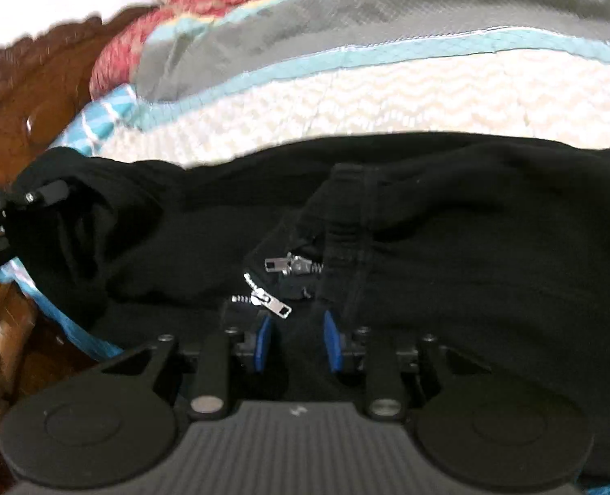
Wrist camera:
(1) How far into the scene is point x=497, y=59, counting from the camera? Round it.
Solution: 0.29 m
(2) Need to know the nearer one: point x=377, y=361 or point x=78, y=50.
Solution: point x=377, y=361
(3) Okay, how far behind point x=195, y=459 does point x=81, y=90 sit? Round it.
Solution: 0.71 m
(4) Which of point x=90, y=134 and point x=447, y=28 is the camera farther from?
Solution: point x=90, y=134
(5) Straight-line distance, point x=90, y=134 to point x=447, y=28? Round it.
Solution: 0.83 m
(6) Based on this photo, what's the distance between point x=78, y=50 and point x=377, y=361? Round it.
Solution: 1.31 m
